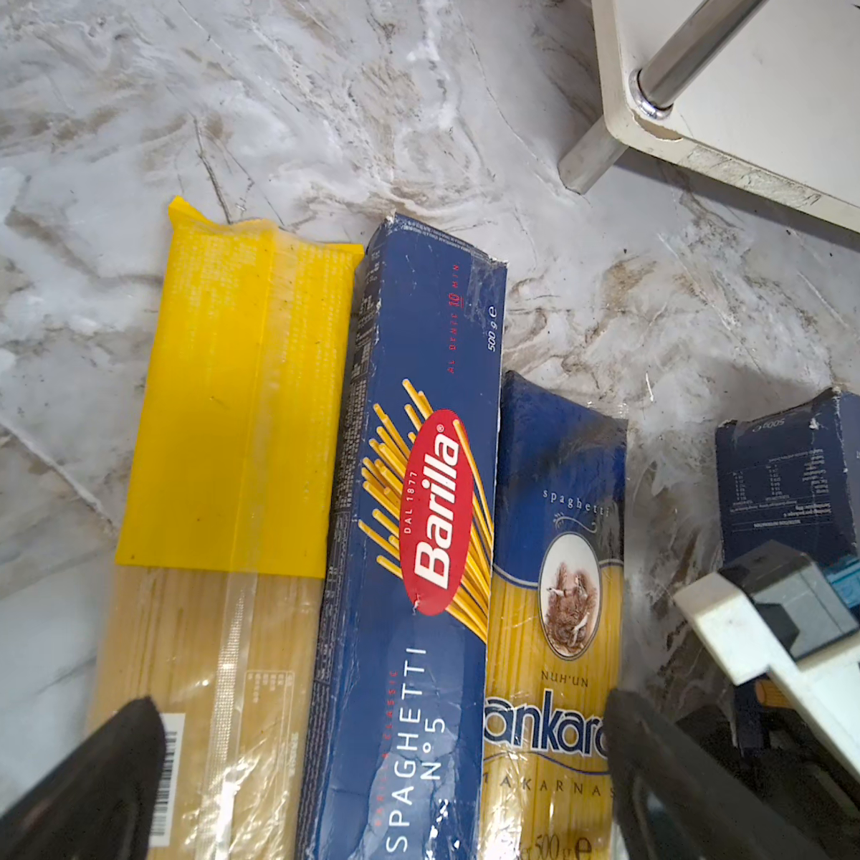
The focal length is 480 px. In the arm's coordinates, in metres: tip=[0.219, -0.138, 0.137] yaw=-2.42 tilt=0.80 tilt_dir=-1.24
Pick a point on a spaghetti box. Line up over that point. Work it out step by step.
Spaghetti box: pixel (392, 757)
Where the gripper would land: (292, 654)
Gap right in the picture: about 0.038 m
Gap up in the picture: about -0.034 m
Picture right, in the arm's axes = (cos(yaw), sin(yaw)) = (cos(-2.42), sin(-2.42)) = (-0.751, -0.661)
Picture up, in the arm's axes = (-sin(yaw), cos(yaw)) = (0.661, -0.751)
Move = gap right * picture right + gap up * picture up = 0.038 * (-0.751, -0.661) + (-0.034) * (0.661, -0.751) = (-0.051, 0.000) m
New position = tip + move = (0.219, -0.138) + (-0.051, 0.000) = (0.168, -0.138) m
Distance to move = sqrt((-0.051)^2 + 0.000^2) = 0.051 m
Lined up before the move (within 0.02 m)? 0.051 >= 0.02, so no
